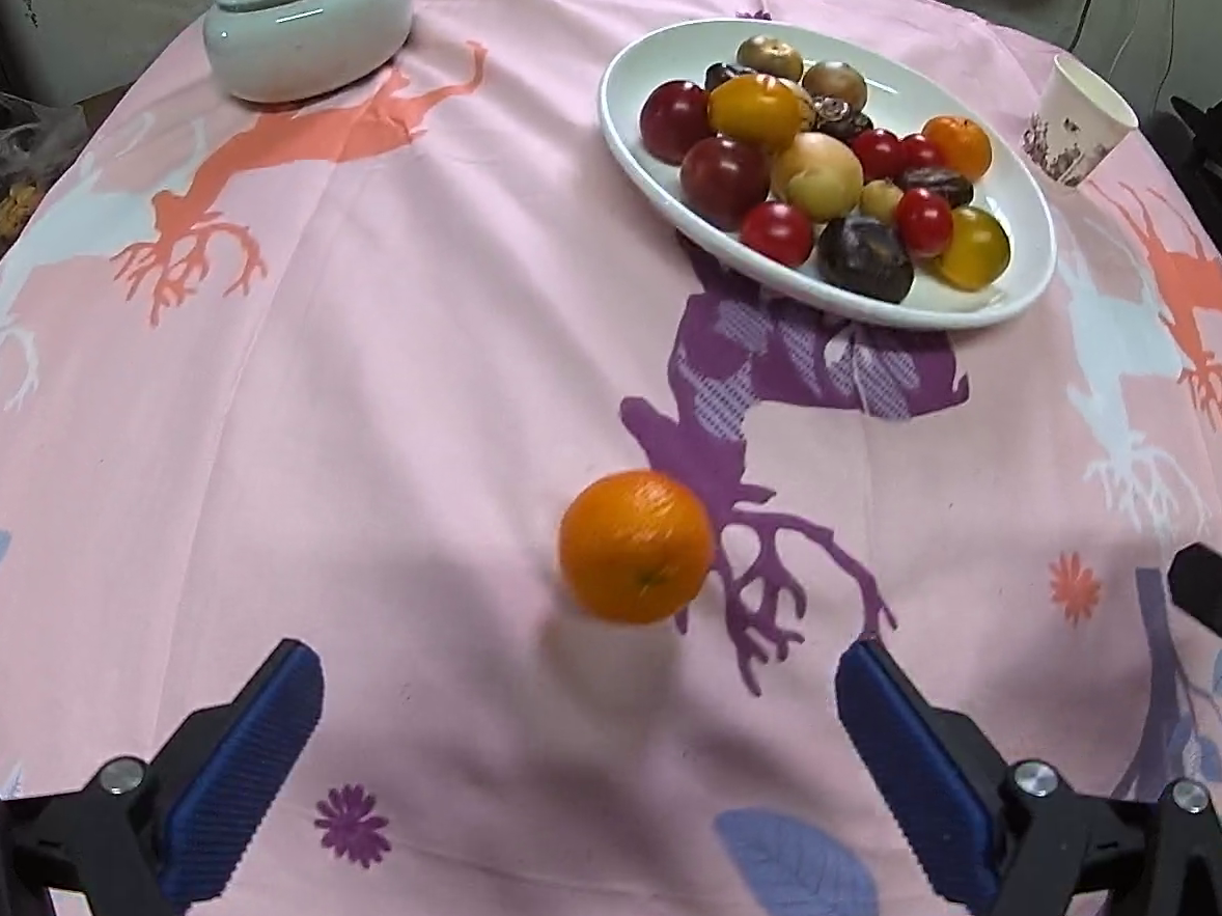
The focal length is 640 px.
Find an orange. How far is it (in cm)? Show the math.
Pixel: (637, 539)
Edges: (562, 571), (709, 522)
Apparent span = √((709 - 562)² + (571 - 522)²) = 155 px
Actual span ≈ 4.5 cm
Distance from the camera = focal length · actual span / apparent span = 640 · 4.5 / 155 = 18.6 cm
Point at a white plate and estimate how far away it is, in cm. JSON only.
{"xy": [671, 53], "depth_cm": 31.3}
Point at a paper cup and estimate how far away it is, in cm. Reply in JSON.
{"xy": [1057, 142], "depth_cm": 29.1}
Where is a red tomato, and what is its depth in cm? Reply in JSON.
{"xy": [775, 226], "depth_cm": 23.7}
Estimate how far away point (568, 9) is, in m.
0.352
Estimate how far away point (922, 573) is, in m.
0.211
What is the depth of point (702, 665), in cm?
19.7
